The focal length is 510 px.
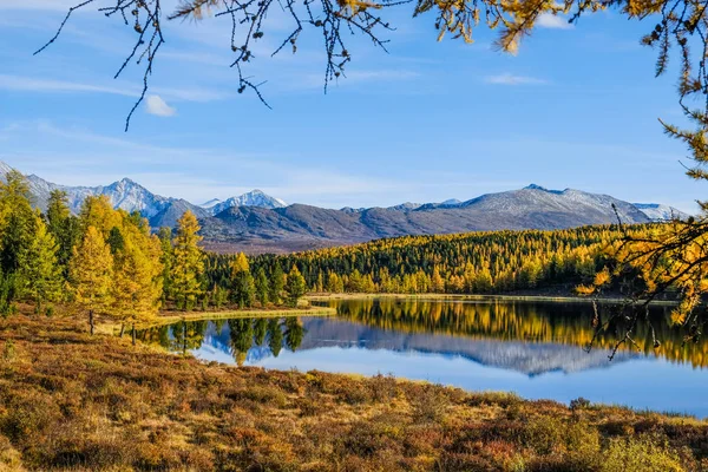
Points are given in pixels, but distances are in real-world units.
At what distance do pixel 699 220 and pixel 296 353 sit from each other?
146 feet

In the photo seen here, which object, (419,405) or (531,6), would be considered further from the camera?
(419,405)

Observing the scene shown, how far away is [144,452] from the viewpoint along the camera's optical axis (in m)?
11.5

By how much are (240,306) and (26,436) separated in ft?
222

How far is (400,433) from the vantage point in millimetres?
14953

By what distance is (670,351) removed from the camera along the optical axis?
5069 cm

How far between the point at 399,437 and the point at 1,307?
35.5 metres

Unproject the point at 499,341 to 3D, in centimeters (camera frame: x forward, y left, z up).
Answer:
(5572, -1595, -1156)

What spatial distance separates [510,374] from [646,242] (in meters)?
39.2

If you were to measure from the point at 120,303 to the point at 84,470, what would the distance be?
1267 inches

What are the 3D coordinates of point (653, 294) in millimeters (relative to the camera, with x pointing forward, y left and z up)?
(3729, -2191, -428)

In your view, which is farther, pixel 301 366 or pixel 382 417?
pixel 301 366

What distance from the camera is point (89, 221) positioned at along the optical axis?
58.2 meters

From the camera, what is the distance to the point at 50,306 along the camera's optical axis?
151 feet

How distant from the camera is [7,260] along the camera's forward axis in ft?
157

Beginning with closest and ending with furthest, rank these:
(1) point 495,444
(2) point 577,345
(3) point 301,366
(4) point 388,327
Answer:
1. (1) point 495,444
2. (3) point 301,366
3. (2) point 577,345
4. (4) point 388,327

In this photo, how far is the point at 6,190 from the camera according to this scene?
58.3m

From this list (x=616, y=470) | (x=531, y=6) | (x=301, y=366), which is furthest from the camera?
(x=301, y=366)

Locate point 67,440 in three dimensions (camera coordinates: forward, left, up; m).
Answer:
(11.88, 6.68, -4.78)

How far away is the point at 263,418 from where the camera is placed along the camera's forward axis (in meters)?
16.7

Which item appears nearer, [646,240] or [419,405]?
[646,240]

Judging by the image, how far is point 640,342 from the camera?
57.2 metres

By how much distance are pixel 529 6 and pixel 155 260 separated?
62856mm
